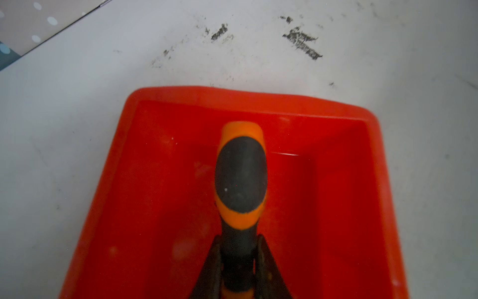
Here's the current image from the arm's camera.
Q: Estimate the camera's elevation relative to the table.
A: Roughly 13.7 cm.
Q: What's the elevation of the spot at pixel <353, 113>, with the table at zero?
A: Roughly 6.0 cm.
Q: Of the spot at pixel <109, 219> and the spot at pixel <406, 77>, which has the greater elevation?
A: The spot at pixel <109, 219>.
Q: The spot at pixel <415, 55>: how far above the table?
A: Roughly 0.0 cm.
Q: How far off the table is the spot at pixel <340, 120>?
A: Roughly 5.8 cm.
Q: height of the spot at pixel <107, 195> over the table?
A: Roughly 6.0 cm.
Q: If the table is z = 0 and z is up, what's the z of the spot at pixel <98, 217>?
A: Roughly 6.0 cm.
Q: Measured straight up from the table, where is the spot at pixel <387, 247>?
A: Roughly 5.9 cm.
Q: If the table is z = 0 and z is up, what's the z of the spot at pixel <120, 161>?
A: Roughly 5.9 cm.
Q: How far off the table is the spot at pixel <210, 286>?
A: Roughly 6.8 cm.
